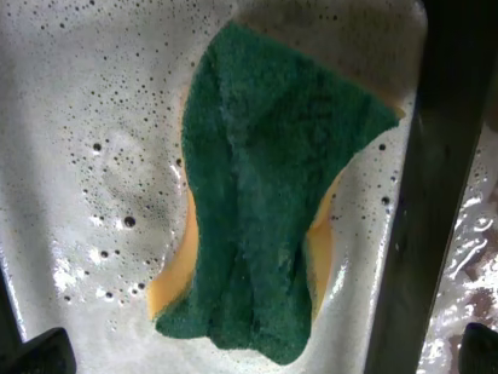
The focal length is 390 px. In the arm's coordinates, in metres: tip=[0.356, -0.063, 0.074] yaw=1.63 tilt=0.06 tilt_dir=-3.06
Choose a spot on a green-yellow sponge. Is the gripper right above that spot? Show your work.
Green-yellow sponge: at (262, 196)
Where the gripper would land: (268, 249)
Offset right in the image: about -0.002 m
Offset up in the image: about 0.020 m
Image right, in the arm's axes = (cos(yaw), sin(yaw)) = (cos(1.63), sin(1.63)) = (-0.059, 0.998)
Image up, in the arm's axes = (-sin(yaw), cos(yaw)) = (-0.998, -0.059)
Move = offset right * image right + offset up * image up = -0.002 * (-0.059, 0.998) + 0.020 * (-0.998, -0.059) = (-0.020, -0.003) m
New position = tip + move = (0.356, -0.063) + (-0.020, -0.003) = (0.336, -0.066) m
Distance to move = sqrt((-0.020)^2 + (-0.003)^2) = 0.02022 m
Lined up (within 0.02 m)? 0.02022 >= 0.02, so no
